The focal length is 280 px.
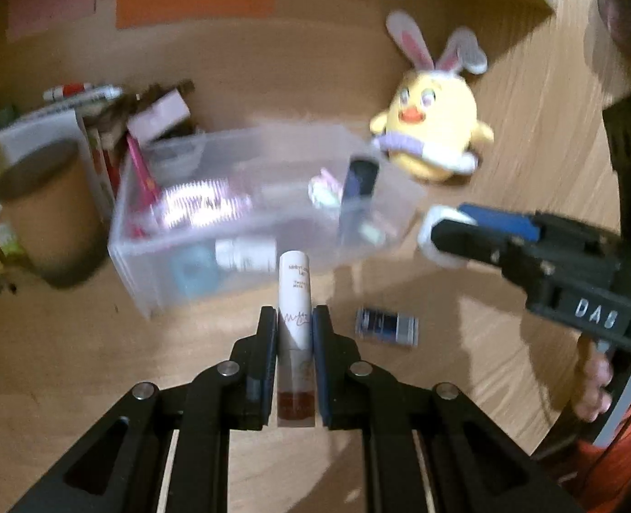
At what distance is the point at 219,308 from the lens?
21.0 centimetres

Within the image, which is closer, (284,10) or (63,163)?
(63,163)

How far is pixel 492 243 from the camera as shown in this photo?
11.4 cm

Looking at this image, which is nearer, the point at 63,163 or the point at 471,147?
the point at 63,163

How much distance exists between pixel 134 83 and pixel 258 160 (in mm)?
205

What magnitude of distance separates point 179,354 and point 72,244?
0.133 m

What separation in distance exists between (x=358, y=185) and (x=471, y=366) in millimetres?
182

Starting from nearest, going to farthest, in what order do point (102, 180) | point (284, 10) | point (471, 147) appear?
point (102, 180) → point (284, 10) → point (471, 147)

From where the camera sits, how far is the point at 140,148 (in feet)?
0.765

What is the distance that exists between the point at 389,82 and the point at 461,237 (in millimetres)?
401

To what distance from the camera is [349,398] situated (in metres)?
0.073

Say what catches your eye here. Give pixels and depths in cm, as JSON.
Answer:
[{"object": "wooden desk", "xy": [490, 364], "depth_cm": 20.1}]

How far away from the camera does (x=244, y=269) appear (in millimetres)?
207

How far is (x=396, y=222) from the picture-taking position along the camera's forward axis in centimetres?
25.3

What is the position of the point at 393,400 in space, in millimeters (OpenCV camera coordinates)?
(22, 39, 66)

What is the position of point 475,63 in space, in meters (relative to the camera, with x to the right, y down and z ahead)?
(0.259, -0.296, 0.308)

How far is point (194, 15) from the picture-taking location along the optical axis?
8.89 inches

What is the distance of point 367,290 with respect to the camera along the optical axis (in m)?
0.246
